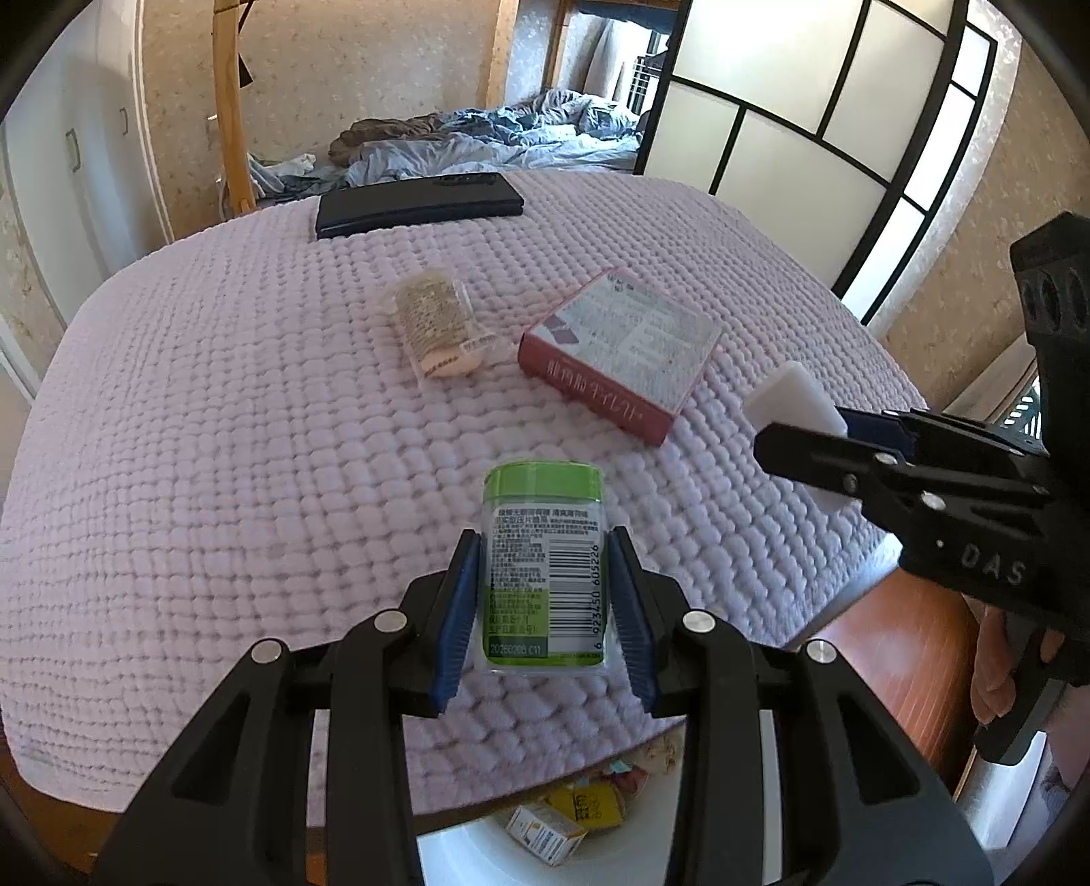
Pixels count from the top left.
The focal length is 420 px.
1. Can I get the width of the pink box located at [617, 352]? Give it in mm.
76
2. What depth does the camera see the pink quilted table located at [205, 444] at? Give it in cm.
15.4
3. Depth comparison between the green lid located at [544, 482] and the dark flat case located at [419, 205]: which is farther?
dark flat case
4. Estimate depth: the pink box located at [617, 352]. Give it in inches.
7.3
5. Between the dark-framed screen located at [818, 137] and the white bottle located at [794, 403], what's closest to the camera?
white bottle
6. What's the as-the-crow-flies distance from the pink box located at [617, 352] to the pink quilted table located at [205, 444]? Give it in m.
0.202
